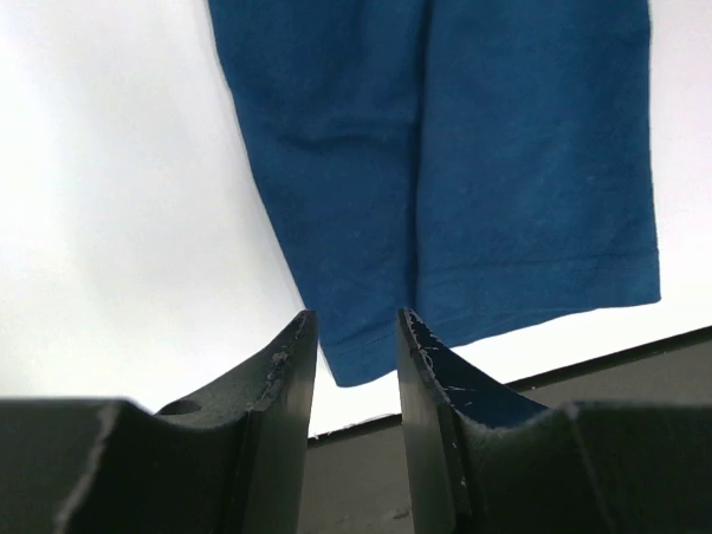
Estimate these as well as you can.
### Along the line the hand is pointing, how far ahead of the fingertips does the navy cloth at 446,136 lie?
3.6 inches from the fingertips.

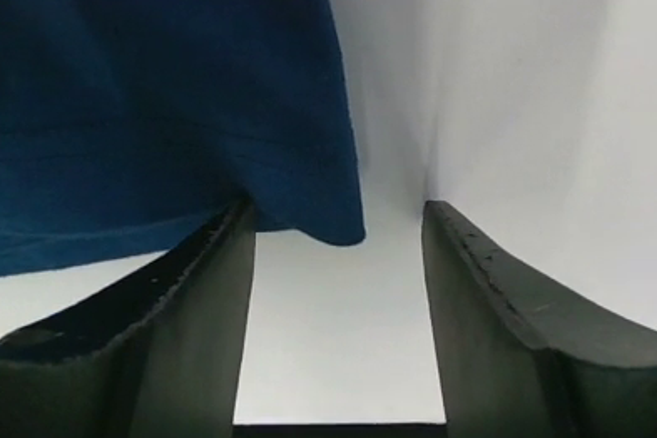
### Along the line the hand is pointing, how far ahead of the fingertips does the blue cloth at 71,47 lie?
0.6 inches from the fingertips.

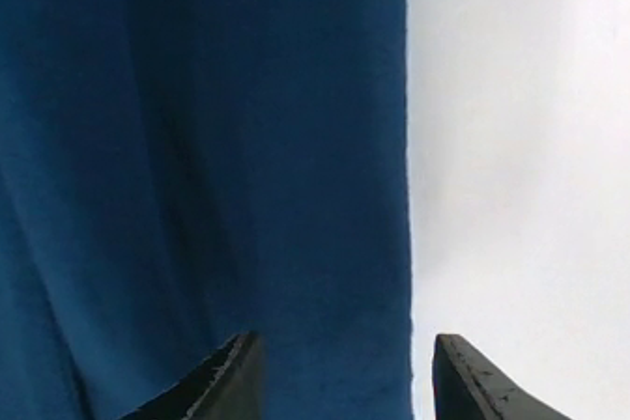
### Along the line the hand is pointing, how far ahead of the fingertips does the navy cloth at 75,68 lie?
1.0 inches from the fingertips.

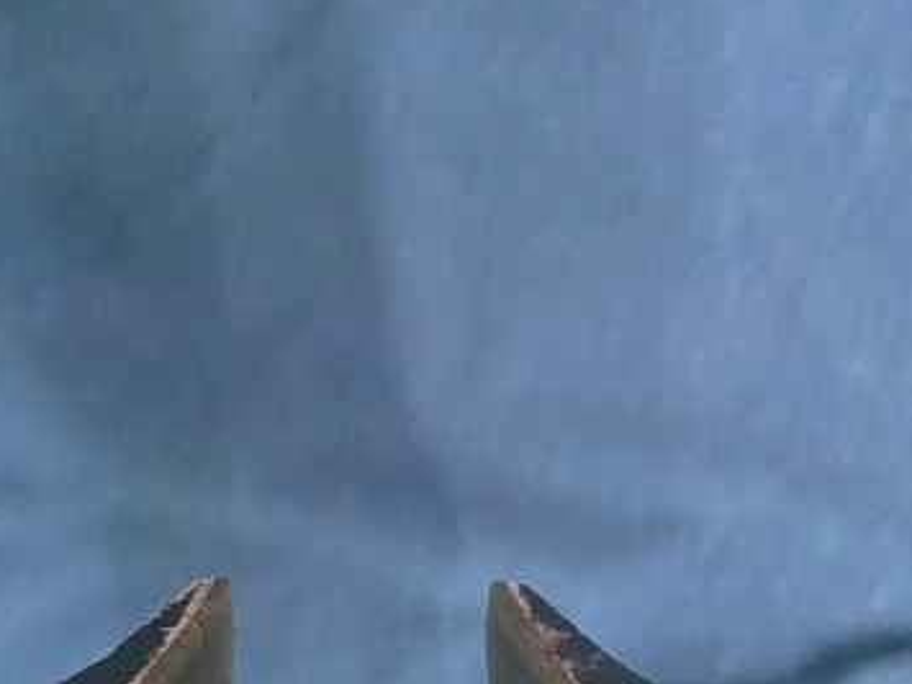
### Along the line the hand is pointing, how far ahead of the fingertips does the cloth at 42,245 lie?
1.9 inches from the fingertips.

